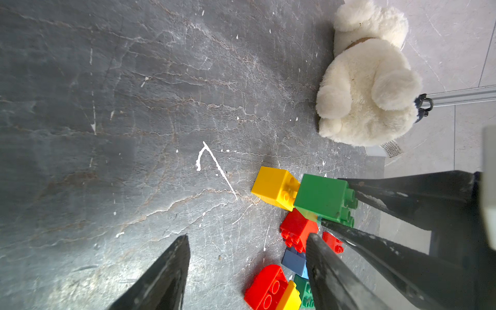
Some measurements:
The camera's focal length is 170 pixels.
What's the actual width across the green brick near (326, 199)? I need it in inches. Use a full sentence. The green brick near (326, 199) measures 1.3 inches across.
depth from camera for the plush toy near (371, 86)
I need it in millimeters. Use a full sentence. Along the camera's viewing axis, the plush toy near (371, 86) is 253 millimeters out.
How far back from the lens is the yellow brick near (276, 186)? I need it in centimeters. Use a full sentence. The distance between the lens and the yellow brick near (276, 186) is 18.4 centimeters.
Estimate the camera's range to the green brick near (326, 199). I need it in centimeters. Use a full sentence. Relative to the camera, the green brick near (326, 199) sits at a depth of 14.8 centimeters.
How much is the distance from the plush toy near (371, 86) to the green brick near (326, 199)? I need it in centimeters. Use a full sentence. In the real scene, the plush toy near (371, 86) and the green brick near (326, 199) are separated by 19.8 centimeters, point to point.
